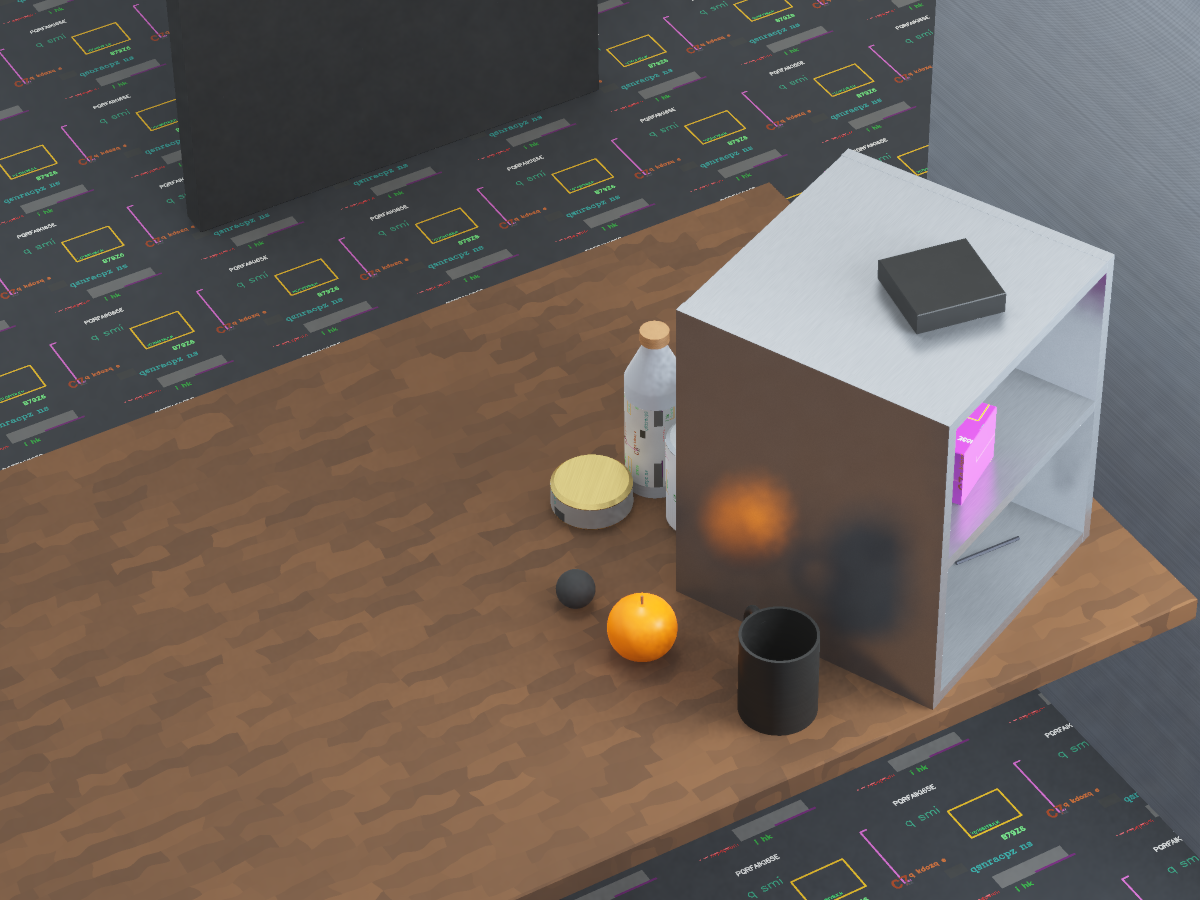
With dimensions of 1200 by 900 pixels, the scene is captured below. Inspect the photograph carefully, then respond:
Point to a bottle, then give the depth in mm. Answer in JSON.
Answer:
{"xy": [649, 409], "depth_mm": 4142}

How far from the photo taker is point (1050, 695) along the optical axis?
4957mm

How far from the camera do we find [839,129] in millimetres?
5840

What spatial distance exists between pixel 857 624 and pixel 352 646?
50.3cm

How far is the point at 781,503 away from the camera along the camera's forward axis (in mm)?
3944

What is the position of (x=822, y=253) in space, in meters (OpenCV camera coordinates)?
(0.214, -0.189, 3.938)

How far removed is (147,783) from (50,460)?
0.491 m

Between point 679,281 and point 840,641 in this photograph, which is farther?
point 679,281

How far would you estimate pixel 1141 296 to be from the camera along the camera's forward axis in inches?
174.76

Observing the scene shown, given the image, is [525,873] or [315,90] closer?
[525,873]

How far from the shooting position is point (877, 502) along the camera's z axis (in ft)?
12.667

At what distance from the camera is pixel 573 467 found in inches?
165.59

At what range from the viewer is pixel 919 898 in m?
4.725

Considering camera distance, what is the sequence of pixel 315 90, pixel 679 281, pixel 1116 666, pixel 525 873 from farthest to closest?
pixel 315 90
pixel 1116 666
pixel 679 281
pixel 525 873

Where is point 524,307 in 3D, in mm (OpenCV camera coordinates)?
(-82, -155, 4458)

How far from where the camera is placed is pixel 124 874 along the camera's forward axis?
383.3 centimetres

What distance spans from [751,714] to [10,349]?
1842mm

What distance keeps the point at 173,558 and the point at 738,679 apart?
61.3 cm

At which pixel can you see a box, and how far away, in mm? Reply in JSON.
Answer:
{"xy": [941, 286], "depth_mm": 3861}
